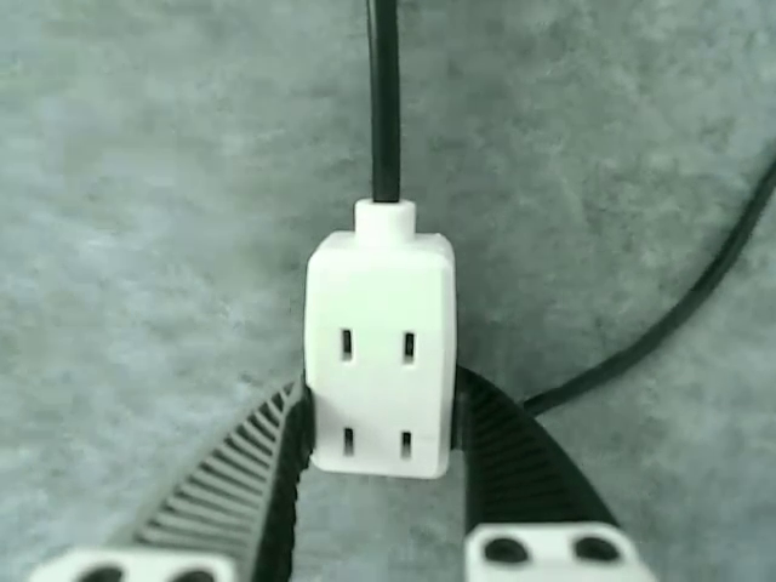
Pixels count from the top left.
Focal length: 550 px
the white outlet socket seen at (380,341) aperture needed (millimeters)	30
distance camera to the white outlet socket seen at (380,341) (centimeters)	11
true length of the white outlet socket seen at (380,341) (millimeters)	56
